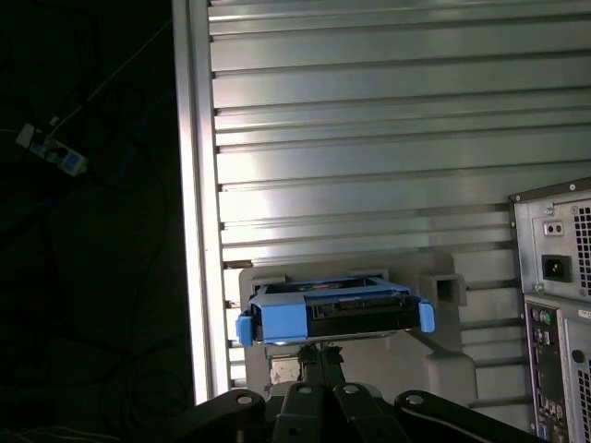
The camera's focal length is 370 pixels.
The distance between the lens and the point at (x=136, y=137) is 120.3 centimeters.
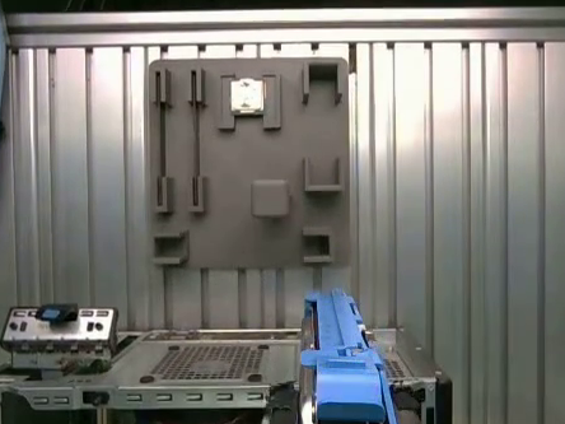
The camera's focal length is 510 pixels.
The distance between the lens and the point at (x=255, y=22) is 53.2 centimeters.
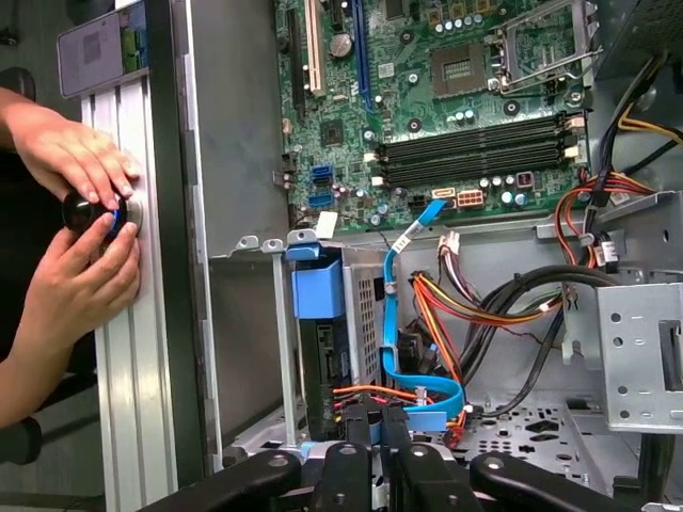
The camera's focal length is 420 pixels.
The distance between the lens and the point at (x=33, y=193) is 61.3 centimeters.
